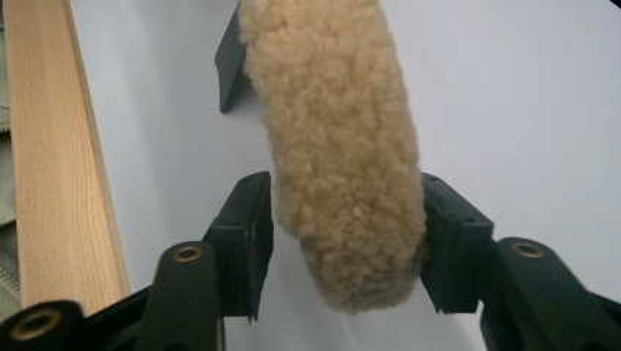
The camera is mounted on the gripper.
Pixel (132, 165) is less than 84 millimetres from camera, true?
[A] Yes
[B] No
[B] No

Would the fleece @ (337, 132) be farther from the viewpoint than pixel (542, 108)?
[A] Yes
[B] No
[B] No

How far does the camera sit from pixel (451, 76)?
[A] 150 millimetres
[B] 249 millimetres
[B] 249 millimetres

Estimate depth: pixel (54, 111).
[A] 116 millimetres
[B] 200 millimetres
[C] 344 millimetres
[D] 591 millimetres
[B] 200 millimetres

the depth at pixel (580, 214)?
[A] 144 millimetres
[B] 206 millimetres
[B] 206 millimetres

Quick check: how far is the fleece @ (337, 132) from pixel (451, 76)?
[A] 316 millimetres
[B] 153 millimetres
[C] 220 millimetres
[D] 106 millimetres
[C] 220 millimetres

